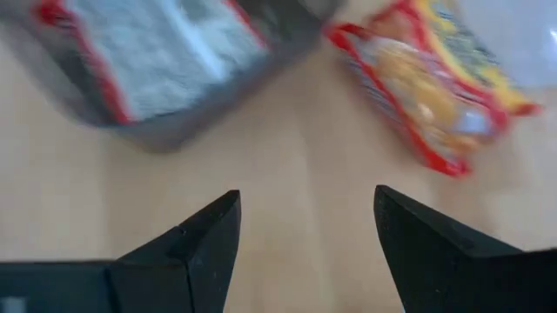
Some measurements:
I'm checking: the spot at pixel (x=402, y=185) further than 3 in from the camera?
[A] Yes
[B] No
A
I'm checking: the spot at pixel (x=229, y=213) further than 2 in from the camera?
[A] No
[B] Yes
B
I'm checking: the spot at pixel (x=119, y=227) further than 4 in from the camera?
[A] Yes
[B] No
A
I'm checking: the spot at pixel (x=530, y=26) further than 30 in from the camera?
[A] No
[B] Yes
A
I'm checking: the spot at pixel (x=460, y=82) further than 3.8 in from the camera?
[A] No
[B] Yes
B
